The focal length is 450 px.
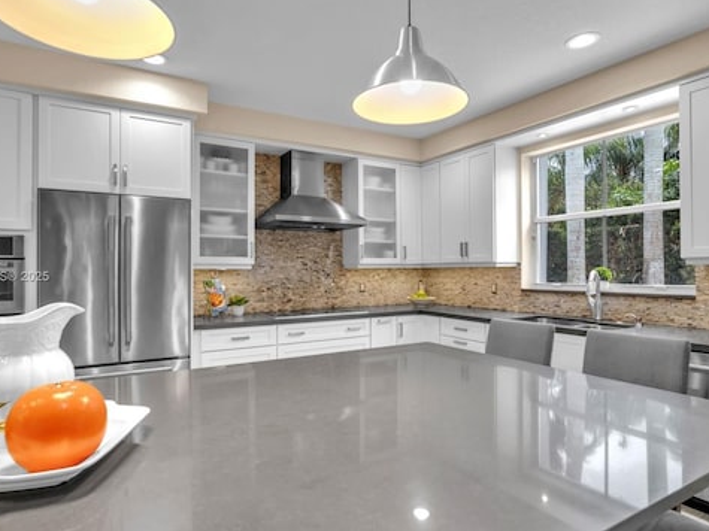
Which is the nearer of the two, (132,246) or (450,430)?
(450,430)

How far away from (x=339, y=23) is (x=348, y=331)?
2.36 m

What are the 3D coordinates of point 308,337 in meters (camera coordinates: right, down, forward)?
(-0.38, 0.59, 3.68)

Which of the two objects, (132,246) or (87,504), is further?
(132,246)

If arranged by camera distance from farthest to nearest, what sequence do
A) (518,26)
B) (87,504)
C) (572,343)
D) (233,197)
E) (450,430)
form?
(233,197) > (572,343) > (518,26) > (450,430) > (87,504)

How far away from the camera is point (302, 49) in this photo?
2.78 metres

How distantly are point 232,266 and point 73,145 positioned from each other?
4.61 feet

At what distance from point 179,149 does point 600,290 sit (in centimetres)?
318

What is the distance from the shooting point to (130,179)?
9.52 ft

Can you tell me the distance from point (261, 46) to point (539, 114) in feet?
6.95

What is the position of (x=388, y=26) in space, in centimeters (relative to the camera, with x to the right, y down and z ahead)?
(18, -130, 252)

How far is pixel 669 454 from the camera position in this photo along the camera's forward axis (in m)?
0.90

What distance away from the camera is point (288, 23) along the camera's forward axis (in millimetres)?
2465

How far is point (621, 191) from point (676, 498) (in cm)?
327

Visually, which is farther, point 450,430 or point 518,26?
point 518,26

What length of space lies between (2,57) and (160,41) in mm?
2107

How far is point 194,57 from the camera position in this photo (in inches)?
110

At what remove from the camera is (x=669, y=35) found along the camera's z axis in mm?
2667

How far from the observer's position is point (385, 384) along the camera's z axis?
4.73 ft

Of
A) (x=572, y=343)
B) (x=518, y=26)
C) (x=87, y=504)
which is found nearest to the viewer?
(x=87, y=504)

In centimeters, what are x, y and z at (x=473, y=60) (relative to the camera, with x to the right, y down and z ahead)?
(75, -129, 294)

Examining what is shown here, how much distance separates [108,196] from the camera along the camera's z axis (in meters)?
2.81

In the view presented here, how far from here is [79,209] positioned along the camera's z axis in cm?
271
